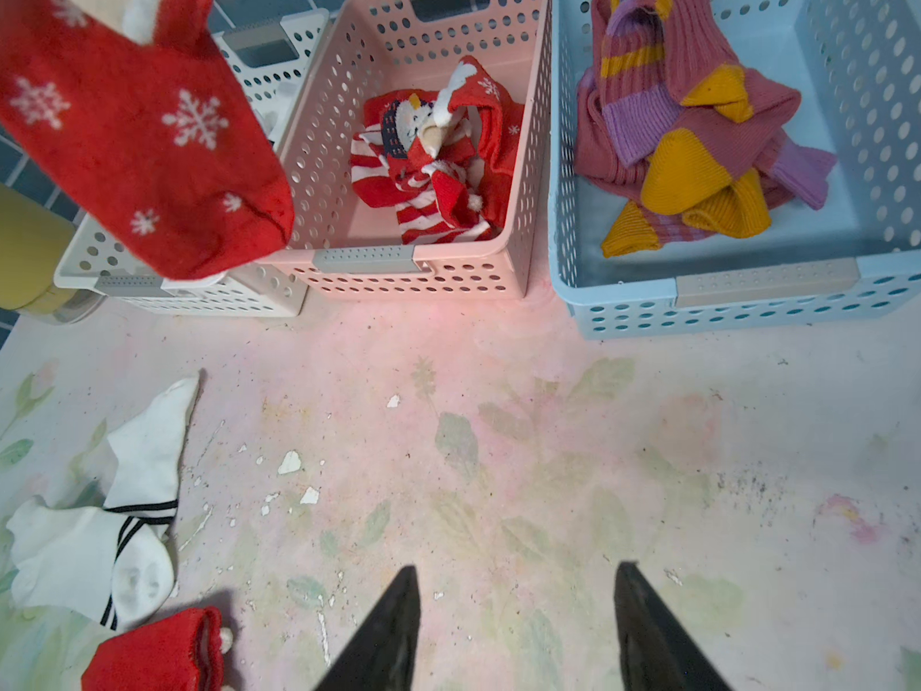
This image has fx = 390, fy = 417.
Operator: To get to the red sock located at (134, 123), does the pink basket located at (346, 253) need to travel up or down in the frame?
Robot: Up.
Operator: The pink basket located at (346, 253) doesn't move. Which way, right or left, does the red sock located at (134, 123) need to travel in the image to reach it?
Robot: Right.
Operator: From where the camera sits, is the red sock located at (134, 123) closer or farther than the pink basket located at (346, 253)?
Robot: Closer.
